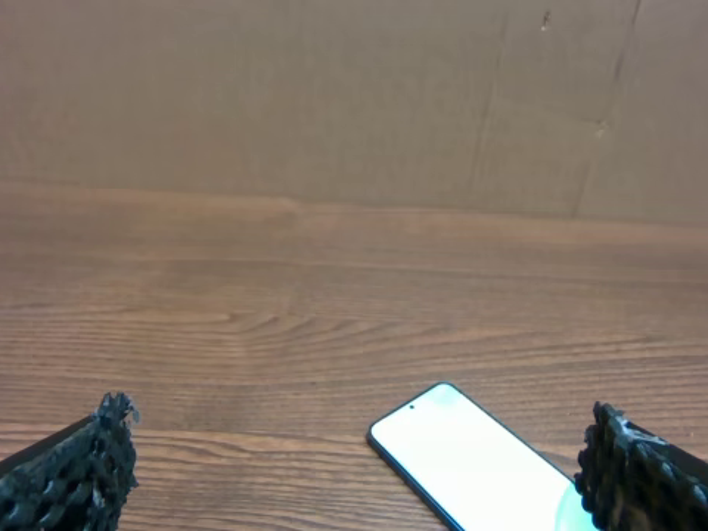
the phone forward distance from tips along the gripper's pointing direction (mm) ... 125
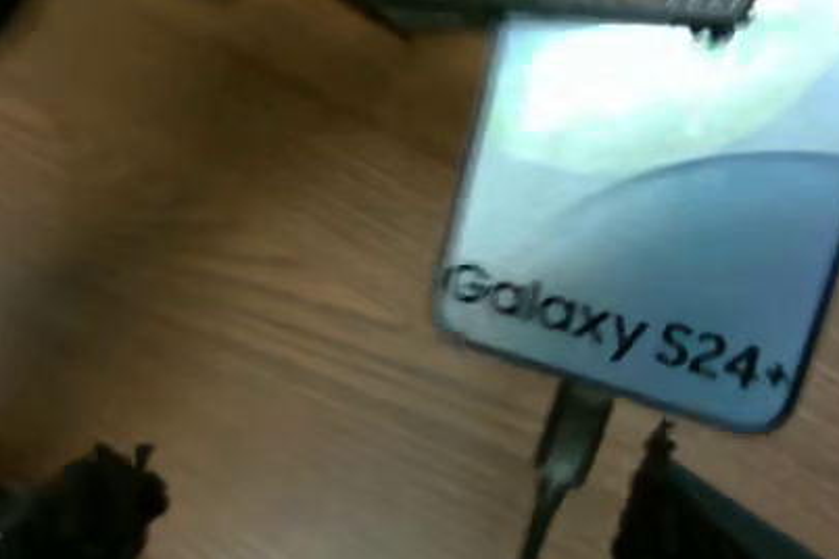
the phone forward distance from tips along the gripper's pointing direction (mm) ... 56
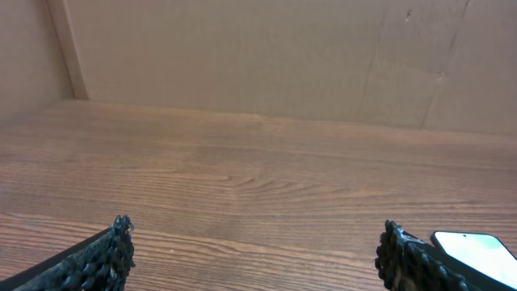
the phone forward distance from tips along the gripper's pointing direction (mm) ... 145
